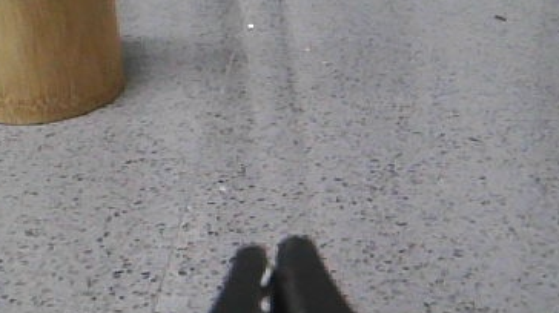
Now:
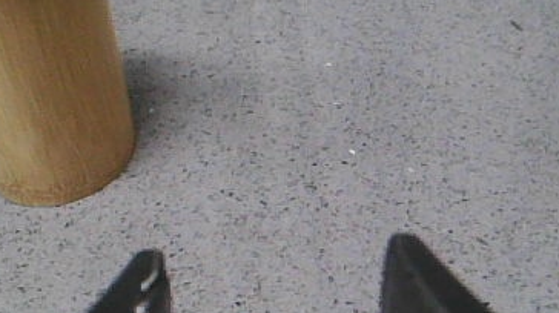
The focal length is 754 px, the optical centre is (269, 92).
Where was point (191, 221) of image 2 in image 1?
[175, 131]
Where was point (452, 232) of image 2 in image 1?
[444, 135]
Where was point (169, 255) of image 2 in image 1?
[152, 153]
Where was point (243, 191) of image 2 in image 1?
[230, 113]
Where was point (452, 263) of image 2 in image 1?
[444, 153]
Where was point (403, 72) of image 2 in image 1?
[391, 45]
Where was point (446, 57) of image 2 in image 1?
[432, 36]
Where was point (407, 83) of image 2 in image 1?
[395, 51]
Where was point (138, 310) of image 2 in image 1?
on the gripper
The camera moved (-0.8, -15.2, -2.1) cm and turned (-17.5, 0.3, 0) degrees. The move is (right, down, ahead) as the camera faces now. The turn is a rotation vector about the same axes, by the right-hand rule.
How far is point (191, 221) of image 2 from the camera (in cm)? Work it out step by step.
Same point in image 1: (175, 131)
Lens distortion: small
Without the rotation = (175, 131) rotated by (17.5, -0.3, 0) degrees = (168, -104)
Parallax in y = -104 − 221 = -325 px
Pixels from centre = -104 − 92 = -196 px
Depth = (focal length × move down − pixels from centre × move ahead) ÷ parallax = (754 × (-15.2) − (-196) × (-2.1)) ÷ (-325) = (-11460.8 − 411.6) ÷ (-325) = -11872.4 ÷ (-325) = 36.5 cm
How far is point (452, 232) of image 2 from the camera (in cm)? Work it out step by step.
Same point in image 1: (444, 135)
Lens distortion: small
Without the rotation = (444, 135) rotated by (17.5, -0.3, 0) degrees = (445, -99)
Parallax in y = -99 − 232 = -331 px
Pixels from centre = -99 − 92 = -191 px
Depth = (focal length × move down − pixels from centre × move ahead) ÷ parallax = (754 × (-15.2) − (-191) × (-2.1)) ÷ (-331) = (-11460.8 − 401.1) ÷ (-331) = -11861.9 ÷ (-331) = 35.8 cm
